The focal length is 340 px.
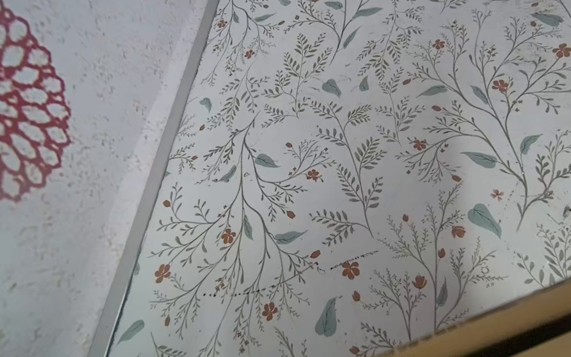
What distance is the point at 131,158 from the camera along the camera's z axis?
440mm

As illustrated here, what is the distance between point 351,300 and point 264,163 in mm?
172

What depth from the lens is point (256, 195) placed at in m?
0.36

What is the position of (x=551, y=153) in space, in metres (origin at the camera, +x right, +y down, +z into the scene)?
(0.235, -0.021, 0.278)

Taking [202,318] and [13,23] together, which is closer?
[202,318]

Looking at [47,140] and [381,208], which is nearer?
[381,208]

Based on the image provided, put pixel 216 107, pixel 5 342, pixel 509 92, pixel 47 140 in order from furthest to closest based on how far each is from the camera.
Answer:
pixel 216 107
pixel 47 140
pixel 509 92
pixel 5 342

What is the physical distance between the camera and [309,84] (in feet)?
1.37

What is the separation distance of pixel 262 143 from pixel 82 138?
18.0 cm

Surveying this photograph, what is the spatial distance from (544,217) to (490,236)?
46mm

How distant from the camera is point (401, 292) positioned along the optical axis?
261 millimetres

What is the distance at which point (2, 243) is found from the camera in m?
0.30

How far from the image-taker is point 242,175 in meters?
0.38

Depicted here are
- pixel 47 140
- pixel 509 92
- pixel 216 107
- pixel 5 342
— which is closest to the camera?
pixel 5 342

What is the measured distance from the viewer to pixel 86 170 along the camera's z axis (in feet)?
1.26

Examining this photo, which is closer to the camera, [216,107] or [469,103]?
[469,103]

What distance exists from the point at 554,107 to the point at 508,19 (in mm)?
126

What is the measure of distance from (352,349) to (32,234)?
0.962 feet

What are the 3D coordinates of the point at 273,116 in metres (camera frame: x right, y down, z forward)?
(-0.011, -0.065, 0.411)

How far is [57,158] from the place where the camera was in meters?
0.36

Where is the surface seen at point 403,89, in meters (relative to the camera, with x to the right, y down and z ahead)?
(0.130, -0.089, 0.369)

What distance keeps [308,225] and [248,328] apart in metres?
0.10

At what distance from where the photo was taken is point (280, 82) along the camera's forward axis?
436 millimetres
